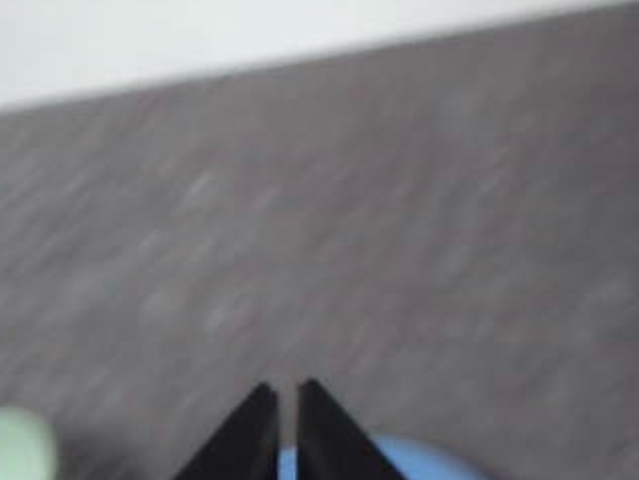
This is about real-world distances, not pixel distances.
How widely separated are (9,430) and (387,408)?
0.711 ft

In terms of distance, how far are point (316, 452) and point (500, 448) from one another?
0.373 meters

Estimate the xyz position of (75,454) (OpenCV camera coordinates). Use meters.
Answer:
(-0.149, 0.131, 0.561)

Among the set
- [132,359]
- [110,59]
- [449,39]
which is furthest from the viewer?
[110,59]

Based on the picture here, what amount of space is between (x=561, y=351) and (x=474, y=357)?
4.6 cm

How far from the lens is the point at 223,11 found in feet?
2.808

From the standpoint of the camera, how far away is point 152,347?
2.003 ft

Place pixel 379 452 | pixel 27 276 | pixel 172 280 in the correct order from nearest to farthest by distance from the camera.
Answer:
pixel 379 452
pixel 172 280
pixel 27 276

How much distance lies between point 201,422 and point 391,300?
0.444 feet

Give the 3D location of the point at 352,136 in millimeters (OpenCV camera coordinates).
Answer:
(27, -83, 726)

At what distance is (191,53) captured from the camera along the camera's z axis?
2.960ft

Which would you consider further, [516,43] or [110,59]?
[110,59]

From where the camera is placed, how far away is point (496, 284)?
54.0cm

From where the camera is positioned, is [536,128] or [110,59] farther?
[110,59]

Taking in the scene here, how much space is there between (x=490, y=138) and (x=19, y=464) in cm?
38.0

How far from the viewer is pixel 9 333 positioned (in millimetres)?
686

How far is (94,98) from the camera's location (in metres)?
0.982

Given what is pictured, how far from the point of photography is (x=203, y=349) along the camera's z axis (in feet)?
1.933

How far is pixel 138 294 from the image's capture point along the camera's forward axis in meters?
0.664

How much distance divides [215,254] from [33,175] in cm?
30.5

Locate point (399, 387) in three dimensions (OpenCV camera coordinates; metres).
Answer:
(0.043, 0.081, 0.506)

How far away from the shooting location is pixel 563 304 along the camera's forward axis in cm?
51.1

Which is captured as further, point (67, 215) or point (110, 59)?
point (110, 59)
